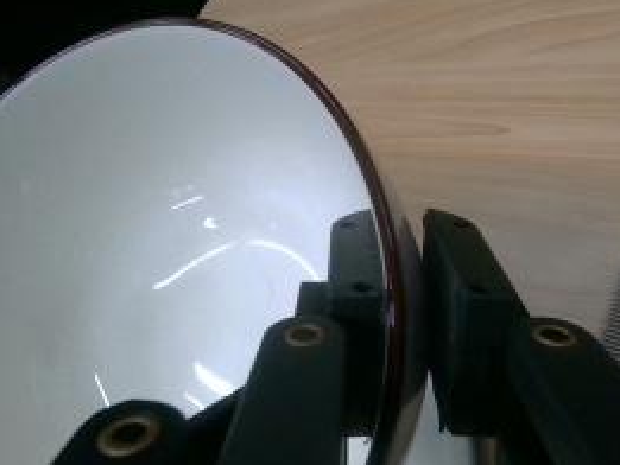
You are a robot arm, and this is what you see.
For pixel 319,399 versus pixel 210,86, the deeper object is pixel 210,86.
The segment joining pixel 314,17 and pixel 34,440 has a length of 34 centimeters.
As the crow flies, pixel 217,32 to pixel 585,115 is 16 centimeters.
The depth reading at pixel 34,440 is 18 centimeters.
